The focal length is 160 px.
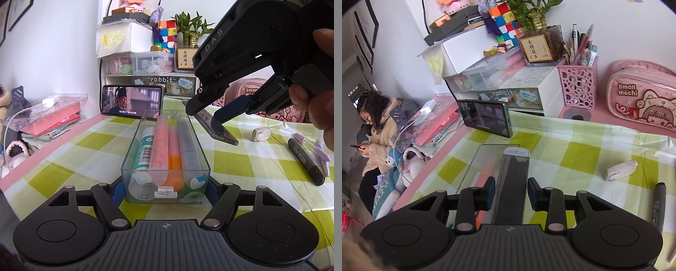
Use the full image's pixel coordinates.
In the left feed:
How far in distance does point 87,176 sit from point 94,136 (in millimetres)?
111

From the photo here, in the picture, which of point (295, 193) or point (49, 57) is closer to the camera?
point (295, 193)

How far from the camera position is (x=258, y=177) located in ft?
0.548

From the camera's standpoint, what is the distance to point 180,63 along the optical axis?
0.365 m

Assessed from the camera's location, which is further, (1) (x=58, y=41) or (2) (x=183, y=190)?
(1) (x=58, y=41)

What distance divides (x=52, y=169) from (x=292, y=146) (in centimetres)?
39.3

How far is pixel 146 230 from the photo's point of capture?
56 millimetres

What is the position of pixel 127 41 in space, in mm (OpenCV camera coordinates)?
(-79, -199, 259)

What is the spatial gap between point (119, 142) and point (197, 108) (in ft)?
0.482

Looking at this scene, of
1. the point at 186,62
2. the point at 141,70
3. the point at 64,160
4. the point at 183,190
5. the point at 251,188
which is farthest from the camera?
the point at 186,62

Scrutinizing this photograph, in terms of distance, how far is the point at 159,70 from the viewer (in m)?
0.311

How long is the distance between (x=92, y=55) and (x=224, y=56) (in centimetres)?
53.9

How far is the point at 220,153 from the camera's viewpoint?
0.218 metres

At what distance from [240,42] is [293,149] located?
24.4cm

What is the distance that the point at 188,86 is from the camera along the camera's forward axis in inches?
12.05

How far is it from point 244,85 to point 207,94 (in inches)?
10.88

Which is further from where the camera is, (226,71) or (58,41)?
(58,41)

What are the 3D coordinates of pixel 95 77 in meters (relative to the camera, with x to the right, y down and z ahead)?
(-0.254, -0.229, 0.486)

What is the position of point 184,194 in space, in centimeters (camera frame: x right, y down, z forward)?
(1.5, 4.5, 12.4)

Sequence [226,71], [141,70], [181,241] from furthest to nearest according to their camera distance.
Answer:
[141,70] → [226,71] → [181,241]

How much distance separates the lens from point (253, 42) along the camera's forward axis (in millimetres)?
68

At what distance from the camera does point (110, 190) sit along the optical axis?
98 mm

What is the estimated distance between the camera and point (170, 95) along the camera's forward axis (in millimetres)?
325
